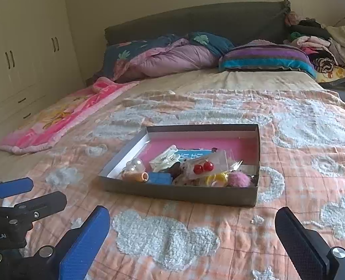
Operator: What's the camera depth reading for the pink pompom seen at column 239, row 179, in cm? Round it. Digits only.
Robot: 29
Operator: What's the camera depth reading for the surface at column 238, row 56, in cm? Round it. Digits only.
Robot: 120
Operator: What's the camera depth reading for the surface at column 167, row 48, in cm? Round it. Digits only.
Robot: 145
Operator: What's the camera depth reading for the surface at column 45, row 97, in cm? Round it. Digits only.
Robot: 231
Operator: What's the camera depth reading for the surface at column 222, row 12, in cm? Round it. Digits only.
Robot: 181
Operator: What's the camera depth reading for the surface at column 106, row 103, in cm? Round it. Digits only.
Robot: 108
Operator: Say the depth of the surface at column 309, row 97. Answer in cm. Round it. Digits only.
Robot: 65
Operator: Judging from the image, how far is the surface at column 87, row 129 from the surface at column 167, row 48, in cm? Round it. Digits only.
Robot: 98
